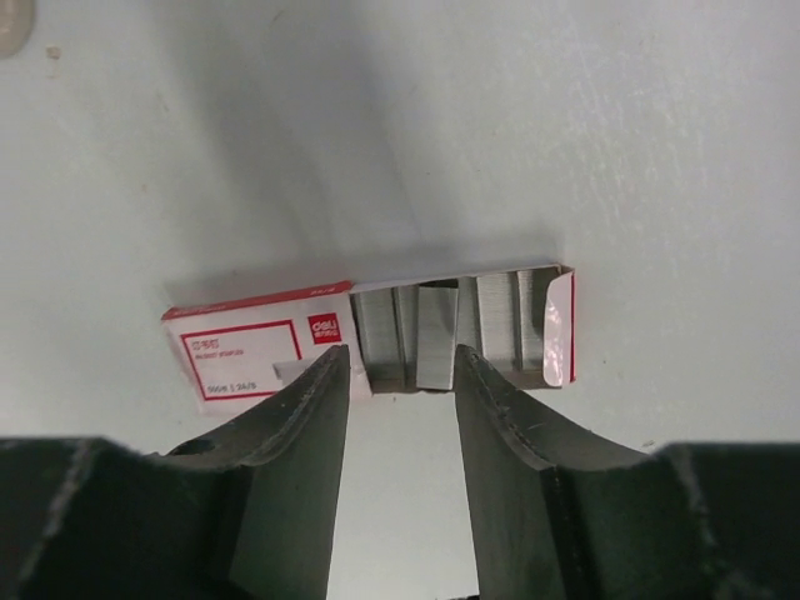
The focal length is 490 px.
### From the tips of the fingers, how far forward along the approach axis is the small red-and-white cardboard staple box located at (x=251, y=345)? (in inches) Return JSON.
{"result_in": 0.5}

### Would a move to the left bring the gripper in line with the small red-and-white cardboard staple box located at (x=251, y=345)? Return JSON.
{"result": true}

